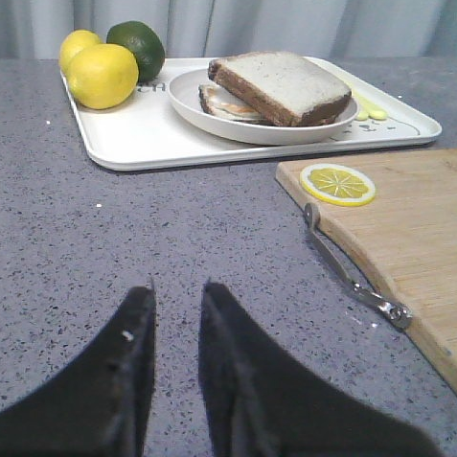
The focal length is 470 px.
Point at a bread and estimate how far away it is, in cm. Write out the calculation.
Location: (291, 90)
Endpoints: (232, 56), (335, 118)
Apparent size = sqrt((335 - 232)**2 + (118 - 56)**2) = 120 px
Real size ~ 11.9 cm
Depth = focal length * real size / apparent size = 470 * 11.9 / 120 = 46.6 cm
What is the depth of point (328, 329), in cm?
27.0
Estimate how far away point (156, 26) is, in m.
0.65
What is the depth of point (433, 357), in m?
0.26
